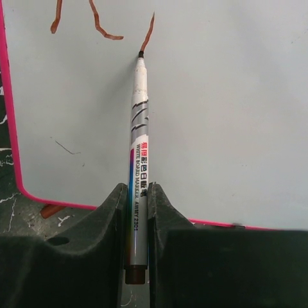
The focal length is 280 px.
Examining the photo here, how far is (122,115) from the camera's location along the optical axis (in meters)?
0.21

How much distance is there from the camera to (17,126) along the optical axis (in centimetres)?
21.8

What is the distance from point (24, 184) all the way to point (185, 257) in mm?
268

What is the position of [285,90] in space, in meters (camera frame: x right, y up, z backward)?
(0.094, 0.045, -0.200)

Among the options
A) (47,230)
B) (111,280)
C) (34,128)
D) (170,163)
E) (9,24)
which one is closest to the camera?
(111,280)

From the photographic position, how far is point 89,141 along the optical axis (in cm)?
23.1

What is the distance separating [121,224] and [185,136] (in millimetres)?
139

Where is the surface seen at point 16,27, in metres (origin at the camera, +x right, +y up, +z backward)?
(-0.082, 0.076, -0.165)

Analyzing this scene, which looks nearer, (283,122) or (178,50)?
(178,50)

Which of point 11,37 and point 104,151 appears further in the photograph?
point 104,151

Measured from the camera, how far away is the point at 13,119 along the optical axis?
21.3 cm

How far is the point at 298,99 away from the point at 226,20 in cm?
8.5

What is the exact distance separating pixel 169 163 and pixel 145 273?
146 millimetres

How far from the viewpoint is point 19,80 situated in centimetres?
19.0

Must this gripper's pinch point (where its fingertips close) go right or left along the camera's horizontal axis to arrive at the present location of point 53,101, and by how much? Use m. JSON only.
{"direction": "left", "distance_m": 0.065}

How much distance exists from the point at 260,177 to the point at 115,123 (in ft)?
0.49

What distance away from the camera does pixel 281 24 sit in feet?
0.55

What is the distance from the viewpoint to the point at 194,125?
22.1cm

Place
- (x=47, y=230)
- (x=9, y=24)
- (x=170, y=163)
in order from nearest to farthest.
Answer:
(x=9, y=24), (x=170, y=163), (x=47, y=230)

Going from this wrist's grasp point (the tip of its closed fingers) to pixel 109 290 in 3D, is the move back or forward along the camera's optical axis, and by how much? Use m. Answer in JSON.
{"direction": "back", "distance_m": 0.074}

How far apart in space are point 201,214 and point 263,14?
0.21 m

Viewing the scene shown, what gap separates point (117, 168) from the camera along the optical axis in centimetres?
25.5

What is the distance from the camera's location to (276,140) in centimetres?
23.4

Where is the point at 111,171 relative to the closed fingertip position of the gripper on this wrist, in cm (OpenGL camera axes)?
(-3.1, 0.3, -10.8)

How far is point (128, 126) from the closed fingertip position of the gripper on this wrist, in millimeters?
83

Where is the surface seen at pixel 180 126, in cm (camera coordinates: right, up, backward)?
(2.1, 2.2, -22.2)

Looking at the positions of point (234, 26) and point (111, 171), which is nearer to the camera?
point (234, 26)
